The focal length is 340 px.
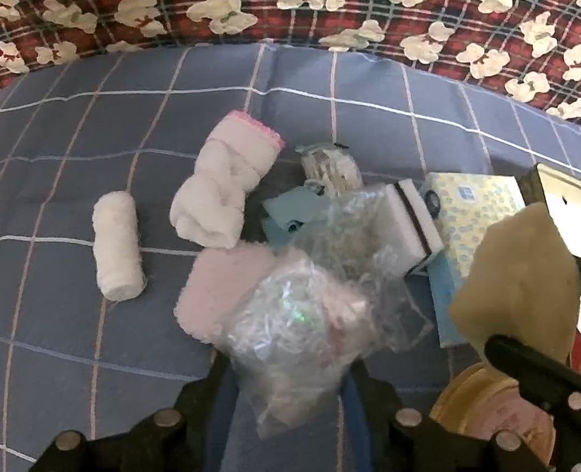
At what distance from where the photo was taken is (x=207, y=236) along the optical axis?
0.217 meters

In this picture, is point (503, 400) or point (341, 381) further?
point (503, 400)

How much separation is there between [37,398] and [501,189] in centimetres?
41.0

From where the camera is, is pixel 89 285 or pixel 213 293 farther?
pixel 89 285

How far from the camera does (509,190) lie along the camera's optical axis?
0.789ft

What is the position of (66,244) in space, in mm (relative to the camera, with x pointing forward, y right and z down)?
(242, -190, 3)

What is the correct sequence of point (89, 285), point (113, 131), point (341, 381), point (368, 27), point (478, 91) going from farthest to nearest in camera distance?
point (478, 91), point (368, 27), point (113, 131), point (89, 285), point (341, 381)

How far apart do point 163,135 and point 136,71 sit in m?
0.127

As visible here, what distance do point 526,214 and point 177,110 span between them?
31.2 centimetres

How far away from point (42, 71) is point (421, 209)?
0.517 m

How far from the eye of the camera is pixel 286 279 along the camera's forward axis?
0.100m

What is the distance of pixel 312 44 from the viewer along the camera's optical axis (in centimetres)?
36.9

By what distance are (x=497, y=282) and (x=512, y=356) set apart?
32 mm

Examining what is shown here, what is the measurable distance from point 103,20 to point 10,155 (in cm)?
19.3

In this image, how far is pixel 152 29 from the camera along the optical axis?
32.9 centimetres

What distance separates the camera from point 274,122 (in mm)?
313

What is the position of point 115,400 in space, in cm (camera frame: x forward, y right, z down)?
(19.7, -12.6, 11.5)

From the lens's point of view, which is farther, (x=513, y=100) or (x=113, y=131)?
(x=513, y=100)

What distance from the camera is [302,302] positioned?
0.097 m

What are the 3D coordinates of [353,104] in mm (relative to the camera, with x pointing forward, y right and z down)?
(337, 67, -141)

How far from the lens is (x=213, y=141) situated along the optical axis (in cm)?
23.2

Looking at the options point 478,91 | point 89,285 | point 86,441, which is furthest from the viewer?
point 478,91

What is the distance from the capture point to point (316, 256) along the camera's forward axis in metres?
0.101
